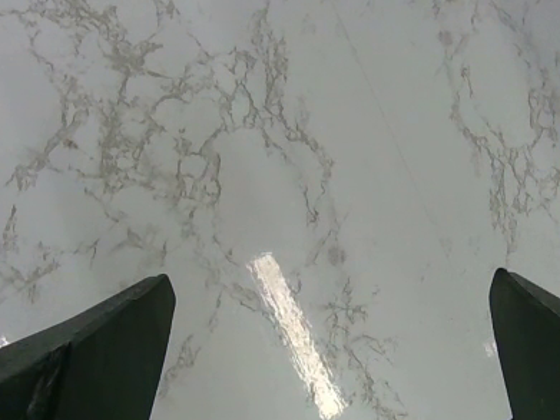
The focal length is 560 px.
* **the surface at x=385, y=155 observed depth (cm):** 39.7
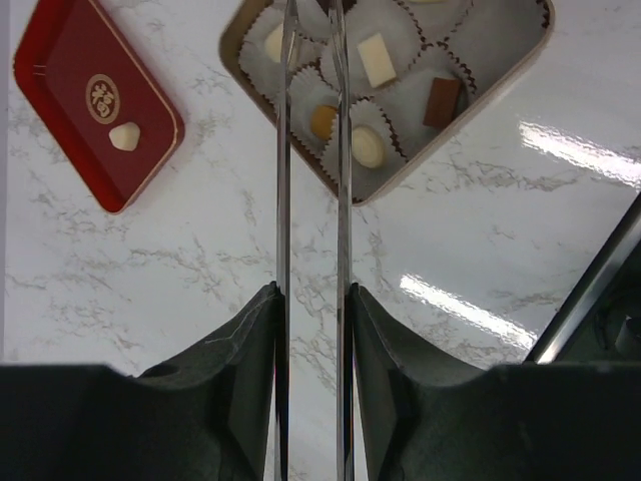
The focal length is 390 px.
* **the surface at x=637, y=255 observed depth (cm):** 27.6
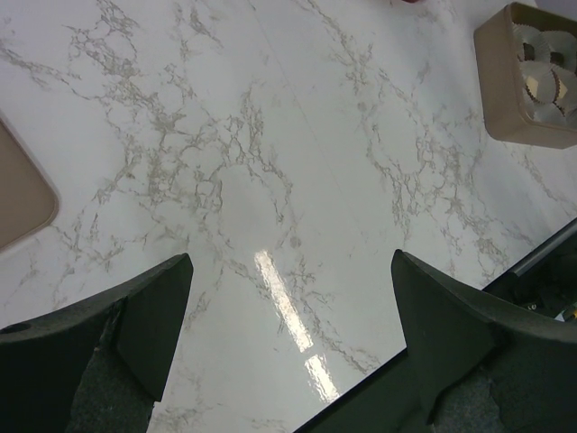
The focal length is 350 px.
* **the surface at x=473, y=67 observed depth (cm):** 52.4
